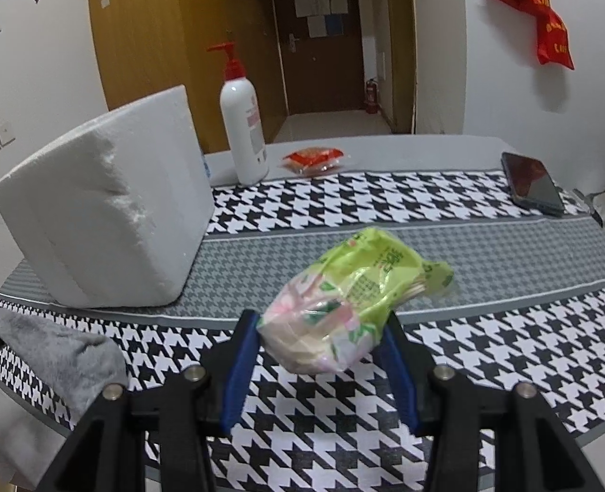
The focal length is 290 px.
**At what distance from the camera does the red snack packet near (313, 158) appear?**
38.6 cm

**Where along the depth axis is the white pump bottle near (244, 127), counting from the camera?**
34.8 cm

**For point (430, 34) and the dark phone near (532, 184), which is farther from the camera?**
point (430, 34)

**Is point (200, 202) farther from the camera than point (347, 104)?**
no

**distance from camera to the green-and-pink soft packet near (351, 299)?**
10.4 cm

